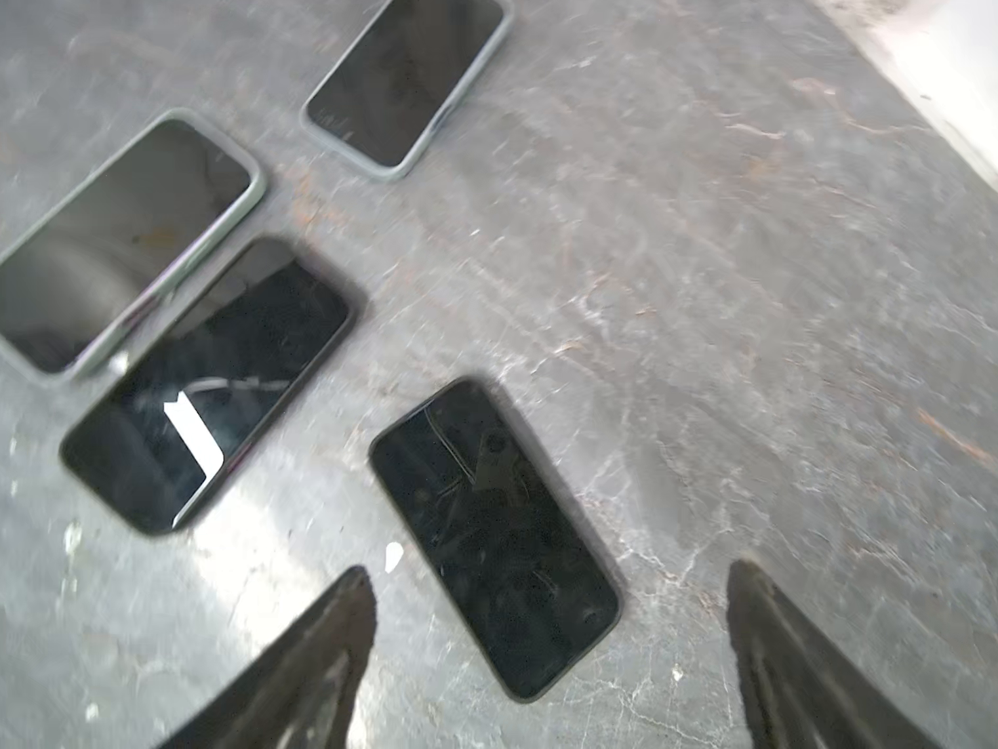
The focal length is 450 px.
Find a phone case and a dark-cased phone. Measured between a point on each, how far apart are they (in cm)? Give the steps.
Phone case: at (388, 173), depth ~ 27.5 cm
Dark-cased phone: at (165, 435), depth ~ 23.0 cm
Offset across the image ~ 17.5 cm
Depth offset = 27.5 - 23.0 = 4.5 cm
Distance = sqrt(offset across the image**2 + depth offset**2) = sqrt(17.5**2 + 4.5**2) = 18.1 cm
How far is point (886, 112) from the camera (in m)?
0.343
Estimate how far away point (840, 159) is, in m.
0.327
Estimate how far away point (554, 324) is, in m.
0.276
